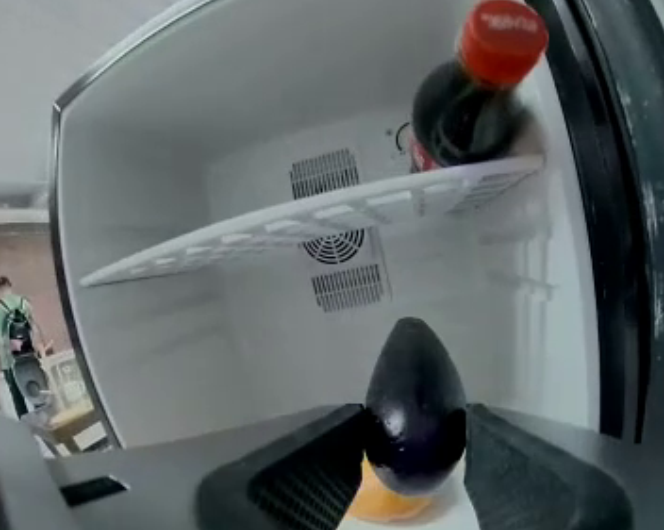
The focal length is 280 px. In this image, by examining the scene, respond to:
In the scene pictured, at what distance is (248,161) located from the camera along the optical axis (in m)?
0.381

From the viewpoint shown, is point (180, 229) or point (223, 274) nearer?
point (180, 229)

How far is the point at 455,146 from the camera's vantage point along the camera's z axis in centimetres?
12.5

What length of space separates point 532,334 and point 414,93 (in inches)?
11.34

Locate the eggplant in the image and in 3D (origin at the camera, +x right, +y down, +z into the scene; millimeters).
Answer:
[414,395], at (29, 50, 100)

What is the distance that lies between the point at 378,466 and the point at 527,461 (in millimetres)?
64

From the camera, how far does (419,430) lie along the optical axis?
3.75 inches

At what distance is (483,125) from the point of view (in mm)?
108

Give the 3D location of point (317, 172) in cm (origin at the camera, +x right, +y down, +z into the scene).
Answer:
(-2.0, -11.5, 35.5)

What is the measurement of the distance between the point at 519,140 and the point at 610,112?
0.057m

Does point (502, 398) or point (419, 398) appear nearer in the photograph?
point (419, 398)

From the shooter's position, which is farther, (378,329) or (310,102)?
(378,329)

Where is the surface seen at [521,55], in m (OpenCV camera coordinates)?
(0.056, -0.069, 0.065)

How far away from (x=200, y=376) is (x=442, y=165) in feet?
1.115

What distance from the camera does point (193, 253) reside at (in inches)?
8.85

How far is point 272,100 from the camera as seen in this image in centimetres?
28.6

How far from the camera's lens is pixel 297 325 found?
38.2 centimetres

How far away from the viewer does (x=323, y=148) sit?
0.351 m
